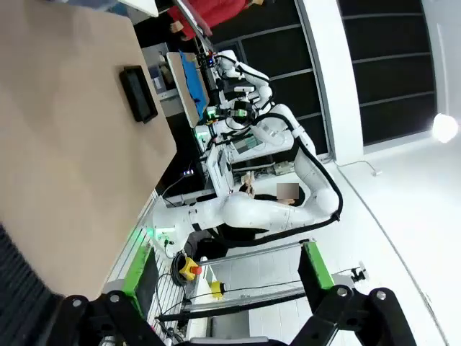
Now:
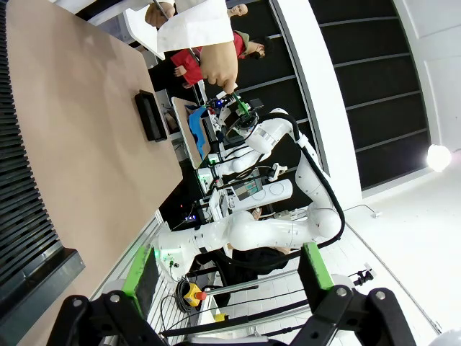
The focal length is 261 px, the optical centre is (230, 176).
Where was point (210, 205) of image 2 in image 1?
[208, 164]
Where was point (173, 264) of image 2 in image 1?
[168, 243]
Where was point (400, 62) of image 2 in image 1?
[412, 21]
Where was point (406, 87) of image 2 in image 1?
[416, 47]
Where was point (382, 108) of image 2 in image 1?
[389, 65]
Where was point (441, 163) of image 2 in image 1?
[446, 134]
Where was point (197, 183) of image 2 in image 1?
[194, 141]
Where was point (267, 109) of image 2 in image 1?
[270, 58]
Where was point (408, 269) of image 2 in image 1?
[404, 234]
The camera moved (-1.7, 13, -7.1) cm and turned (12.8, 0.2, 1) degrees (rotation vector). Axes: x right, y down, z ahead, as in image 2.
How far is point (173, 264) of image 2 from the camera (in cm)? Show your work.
Match in image 1: (168, 243)
Lens distortion: too large to triangulate
Estimated depth ≈ 99.0 cm
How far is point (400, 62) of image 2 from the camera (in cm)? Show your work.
Match in image 1: (412, 21)
Lens distortion: too large to triangulate
Estimated depth ≈ 426.9 cm
